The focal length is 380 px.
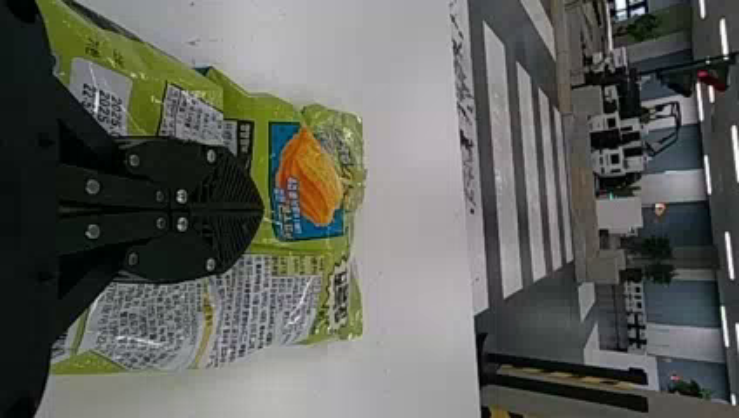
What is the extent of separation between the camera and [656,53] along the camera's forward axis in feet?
38.929

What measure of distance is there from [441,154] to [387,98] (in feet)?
0.404

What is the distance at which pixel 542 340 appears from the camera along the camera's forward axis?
12.541 ft

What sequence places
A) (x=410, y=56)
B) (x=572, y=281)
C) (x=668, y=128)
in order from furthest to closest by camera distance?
1. (x=668, y=128)
2. (x=572, y=281)
3. (x=410, y=56)

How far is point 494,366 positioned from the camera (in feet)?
8.381

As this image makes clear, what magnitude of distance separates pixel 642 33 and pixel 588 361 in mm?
11160

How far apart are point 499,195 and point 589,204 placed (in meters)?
4.470

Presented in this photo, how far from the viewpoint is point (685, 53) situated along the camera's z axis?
37.545 feet

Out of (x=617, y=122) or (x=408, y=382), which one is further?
(x=617, y=122)

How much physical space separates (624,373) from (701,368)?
12.369 meters

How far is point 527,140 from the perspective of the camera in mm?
3939

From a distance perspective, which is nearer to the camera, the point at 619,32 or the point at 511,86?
the point at 511,86

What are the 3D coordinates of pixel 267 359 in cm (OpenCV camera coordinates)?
(-7.1, 10.0, 24.8)

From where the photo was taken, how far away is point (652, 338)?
453.52 inches

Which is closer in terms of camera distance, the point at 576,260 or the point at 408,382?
the point at 408,382

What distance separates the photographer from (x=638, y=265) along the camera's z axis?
11.776 meters

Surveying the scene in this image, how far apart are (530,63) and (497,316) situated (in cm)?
303.4

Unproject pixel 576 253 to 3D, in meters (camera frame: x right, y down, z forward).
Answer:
(3.059, 0.703, 5.747)

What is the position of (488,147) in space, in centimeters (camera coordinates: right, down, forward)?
(87.7, -46.7, 292.6)

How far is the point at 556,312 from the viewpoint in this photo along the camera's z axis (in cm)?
443.4

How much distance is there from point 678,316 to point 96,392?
14.723m

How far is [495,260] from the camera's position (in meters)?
2.847

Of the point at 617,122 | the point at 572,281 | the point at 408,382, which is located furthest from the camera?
the point at 617,122
